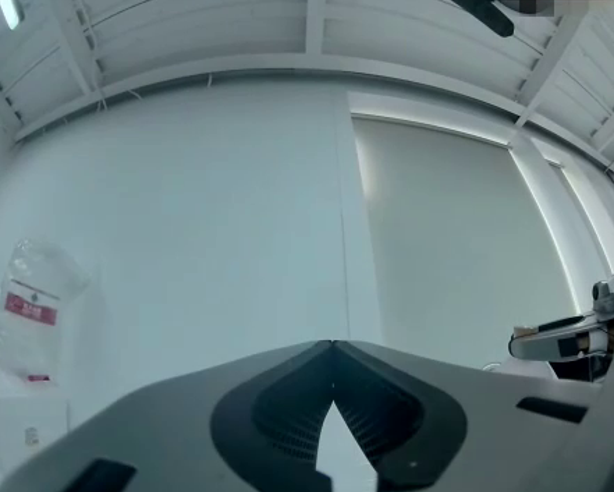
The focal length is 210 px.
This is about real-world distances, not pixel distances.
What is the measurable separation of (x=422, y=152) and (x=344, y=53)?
2.723 ft

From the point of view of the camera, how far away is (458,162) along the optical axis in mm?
1005

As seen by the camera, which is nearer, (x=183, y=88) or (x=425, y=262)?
(x=425, y=262)

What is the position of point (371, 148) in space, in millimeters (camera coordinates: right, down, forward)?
(336, -530, 1030)

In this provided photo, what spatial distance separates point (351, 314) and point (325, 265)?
0.165 metres

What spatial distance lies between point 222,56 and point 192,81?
369 millimetres

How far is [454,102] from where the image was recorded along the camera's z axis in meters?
1.062

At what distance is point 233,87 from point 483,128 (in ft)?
5.756

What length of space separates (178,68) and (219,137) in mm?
749

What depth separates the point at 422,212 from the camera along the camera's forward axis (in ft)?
2.791

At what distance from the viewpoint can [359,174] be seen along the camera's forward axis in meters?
0.793

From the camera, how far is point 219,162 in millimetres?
832

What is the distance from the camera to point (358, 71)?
3.293ft

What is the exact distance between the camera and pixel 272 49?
1.022m

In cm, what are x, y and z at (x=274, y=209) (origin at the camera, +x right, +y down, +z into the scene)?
(-11.2, -12.5, 72.4)

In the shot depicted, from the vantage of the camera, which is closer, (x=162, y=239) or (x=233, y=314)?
(x=233, y=314)

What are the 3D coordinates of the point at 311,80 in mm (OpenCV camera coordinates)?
(-4, -1074, 1147)

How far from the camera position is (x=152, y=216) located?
721 mm

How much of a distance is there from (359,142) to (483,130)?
1.007 metres

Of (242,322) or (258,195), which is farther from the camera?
(258,195)

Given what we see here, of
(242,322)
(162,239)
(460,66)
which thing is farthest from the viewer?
(460,66)

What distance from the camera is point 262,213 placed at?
71.6 centimetres

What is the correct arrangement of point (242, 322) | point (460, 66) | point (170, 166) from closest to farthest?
1. point (242, 322)
2. point (170, 166)
3. point (460, 66)
